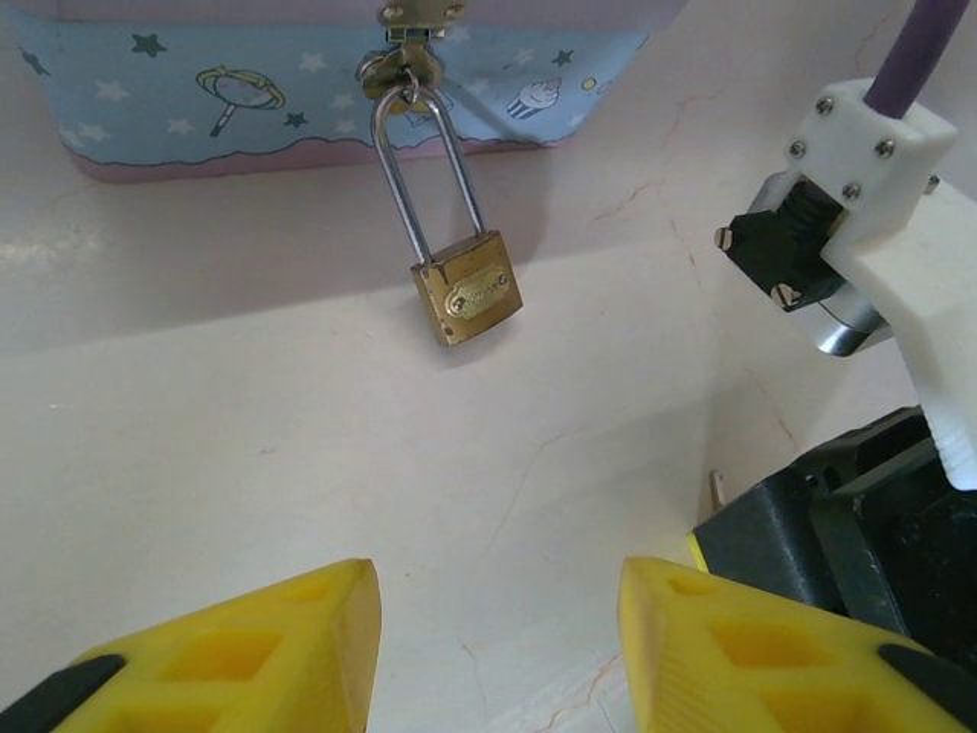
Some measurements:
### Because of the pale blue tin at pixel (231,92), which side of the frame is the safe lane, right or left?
right

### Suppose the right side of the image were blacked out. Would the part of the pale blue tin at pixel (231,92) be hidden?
no

